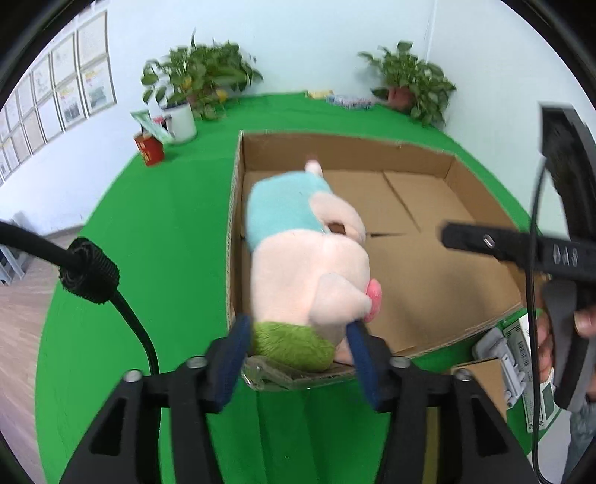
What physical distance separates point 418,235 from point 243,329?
30.2 centimetres

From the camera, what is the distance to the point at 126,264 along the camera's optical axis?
261 millimetres

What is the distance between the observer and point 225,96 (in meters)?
0.708

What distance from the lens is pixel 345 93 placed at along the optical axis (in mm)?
944

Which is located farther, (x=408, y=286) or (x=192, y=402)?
(x=408, y=286)

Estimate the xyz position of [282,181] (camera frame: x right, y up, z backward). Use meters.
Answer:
(-0.015, 0.070, -0.201)

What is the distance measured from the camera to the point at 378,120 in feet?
2.343

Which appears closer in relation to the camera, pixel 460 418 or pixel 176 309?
pixel 460 418

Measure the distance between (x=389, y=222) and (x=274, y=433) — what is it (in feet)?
1.018

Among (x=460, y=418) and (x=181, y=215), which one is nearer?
(x=460, y=418)

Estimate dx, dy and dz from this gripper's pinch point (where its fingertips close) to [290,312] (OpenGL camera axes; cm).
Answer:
(-0.5, 0.2, -0.6)

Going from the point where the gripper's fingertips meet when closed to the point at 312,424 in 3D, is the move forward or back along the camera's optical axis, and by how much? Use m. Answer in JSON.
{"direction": "forward", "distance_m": 0.032}

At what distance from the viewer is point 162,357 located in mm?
191

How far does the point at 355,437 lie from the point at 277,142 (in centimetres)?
40.8

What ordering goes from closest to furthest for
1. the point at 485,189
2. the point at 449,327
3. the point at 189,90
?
the point at 449,327 → the point at 485,189 → the point at 189,90

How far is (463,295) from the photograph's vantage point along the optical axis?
0.248m

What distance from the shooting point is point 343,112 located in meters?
0.724

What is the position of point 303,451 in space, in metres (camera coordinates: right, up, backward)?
(0.004, -0.169, -0.145)

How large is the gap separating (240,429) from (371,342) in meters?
0.157

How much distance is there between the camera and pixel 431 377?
67 millimetres

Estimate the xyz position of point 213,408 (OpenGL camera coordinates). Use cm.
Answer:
(-2.8, -5.0, -6.0)

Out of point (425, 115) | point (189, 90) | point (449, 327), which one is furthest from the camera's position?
point (425, 115)

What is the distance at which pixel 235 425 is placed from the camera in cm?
15.8

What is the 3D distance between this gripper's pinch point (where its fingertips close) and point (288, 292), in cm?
1.8

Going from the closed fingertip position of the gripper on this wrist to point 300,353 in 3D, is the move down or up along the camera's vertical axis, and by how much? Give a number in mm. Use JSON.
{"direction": "down", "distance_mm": 23}

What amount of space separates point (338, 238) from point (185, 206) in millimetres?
290

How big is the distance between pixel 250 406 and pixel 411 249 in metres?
0.277
